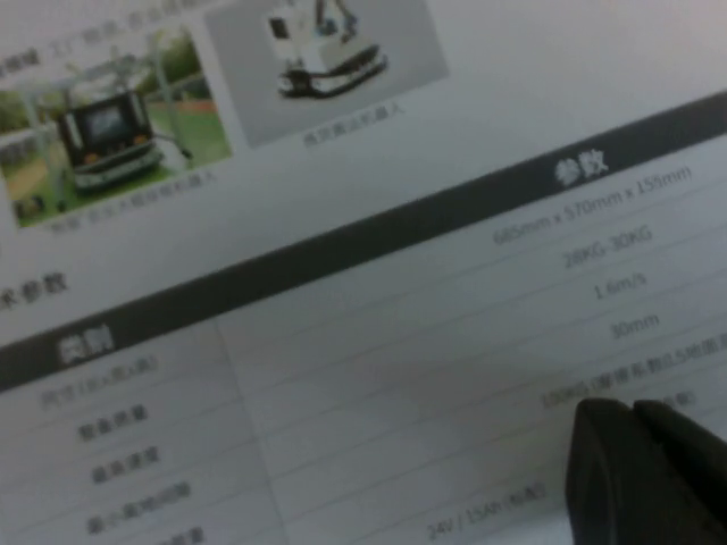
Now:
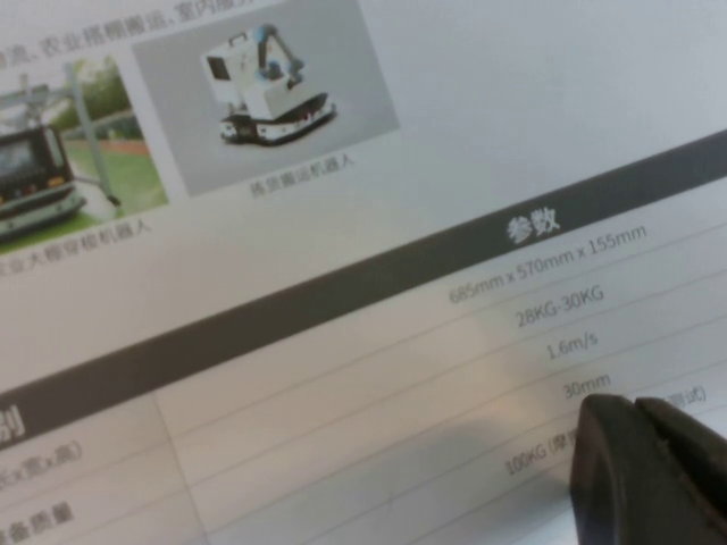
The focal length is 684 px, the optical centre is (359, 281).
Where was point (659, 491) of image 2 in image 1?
on the gripper
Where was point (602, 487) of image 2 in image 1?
on the gripper
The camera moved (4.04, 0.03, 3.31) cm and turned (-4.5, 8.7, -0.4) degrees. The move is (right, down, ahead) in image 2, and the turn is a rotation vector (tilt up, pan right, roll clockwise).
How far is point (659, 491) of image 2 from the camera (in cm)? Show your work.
In image 1: it moves with the camera, so can't triangulate
Estimated depth: about 8.2 cm
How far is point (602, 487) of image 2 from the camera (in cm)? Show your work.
In image 1: it moves with the camera, so can't triangulate
Estimated depth: about 9.5 cm
